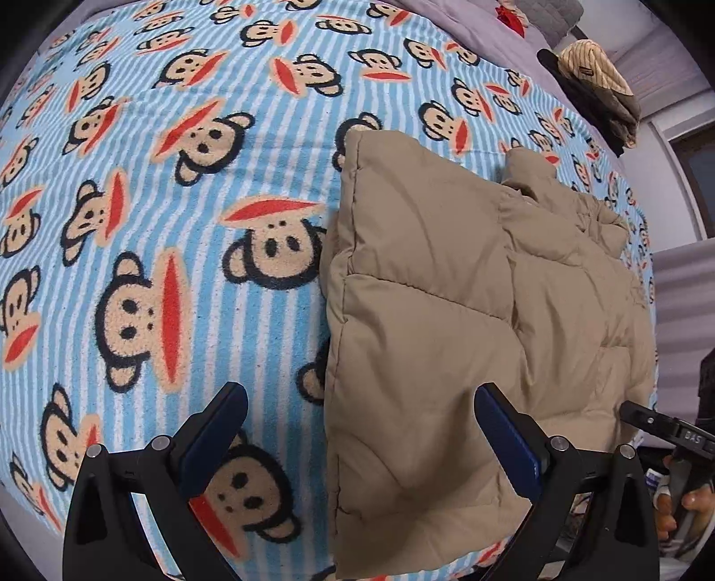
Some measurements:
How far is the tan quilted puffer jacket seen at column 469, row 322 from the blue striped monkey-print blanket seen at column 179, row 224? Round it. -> 18 centimetres
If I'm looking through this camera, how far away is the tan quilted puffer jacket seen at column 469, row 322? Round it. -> 13 centimetres
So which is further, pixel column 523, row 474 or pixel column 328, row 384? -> pixel column 328, row 384
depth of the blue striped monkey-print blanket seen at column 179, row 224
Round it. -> 15 centimetres
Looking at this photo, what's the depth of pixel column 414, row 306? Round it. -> 12 centimetres
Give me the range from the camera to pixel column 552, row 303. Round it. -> 15 centimetres
